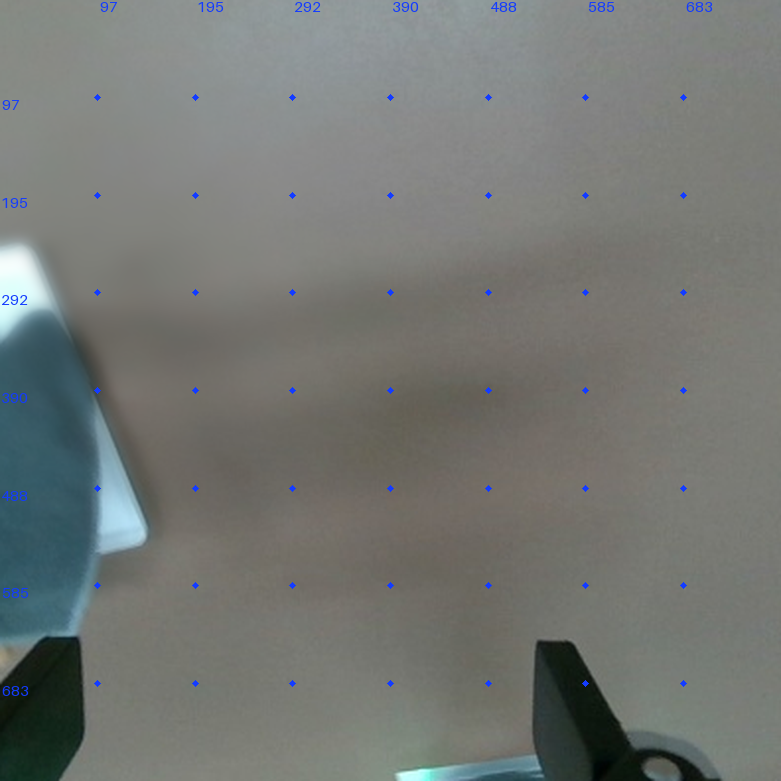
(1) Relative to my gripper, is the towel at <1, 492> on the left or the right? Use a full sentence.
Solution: For alignment with the towel at <1, 492>, the direction of travel is left.
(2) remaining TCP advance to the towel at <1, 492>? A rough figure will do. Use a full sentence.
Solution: The approach depth from the fingertips to the towel at <1, 492> is about 291 millimetres.
